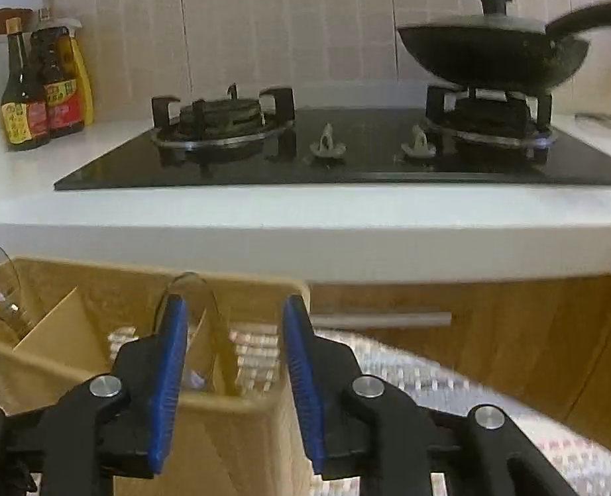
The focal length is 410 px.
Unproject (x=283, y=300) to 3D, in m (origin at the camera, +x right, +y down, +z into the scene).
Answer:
(-0.010, 0.023, 0.180)

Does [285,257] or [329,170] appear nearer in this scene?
[285,257]

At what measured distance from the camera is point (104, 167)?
1.519ft

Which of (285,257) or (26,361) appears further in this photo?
(285,257)

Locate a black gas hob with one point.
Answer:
(357, 165)

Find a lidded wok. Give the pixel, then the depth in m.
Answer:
[490, 53], 0.433 m

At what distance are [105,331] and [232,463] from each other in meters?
0.120

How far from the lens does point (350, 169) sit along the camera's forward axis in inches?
15.88

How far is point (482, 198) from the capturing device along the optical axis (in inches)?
13.52

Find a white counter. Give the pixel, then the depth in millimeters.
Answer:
(304, 225), 311 millimeters

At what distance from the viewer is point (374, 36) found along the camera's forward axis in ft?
2.509

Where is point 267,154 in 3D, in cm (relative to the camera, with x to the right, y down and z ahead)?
(-4.4, -10.9, 46.9)

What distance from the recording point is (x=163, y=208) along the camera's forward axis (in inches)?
13.72

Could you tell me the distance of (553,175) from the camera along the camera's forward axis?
38.3 cm

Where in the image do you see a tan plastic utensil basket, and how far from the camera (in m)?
(238, 450), 0.140 m

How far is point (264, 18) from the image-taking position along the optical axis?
75.7cm

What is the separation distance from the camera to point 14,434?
0.061 m

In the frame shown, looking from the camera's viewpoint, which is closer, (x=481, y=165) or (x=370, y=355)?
(x=370, y=355)

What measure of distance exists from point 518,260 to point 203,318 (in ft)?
0.854

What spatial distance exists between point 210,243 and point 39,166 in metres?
0.400

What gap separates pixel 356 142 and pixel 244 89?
442 mm
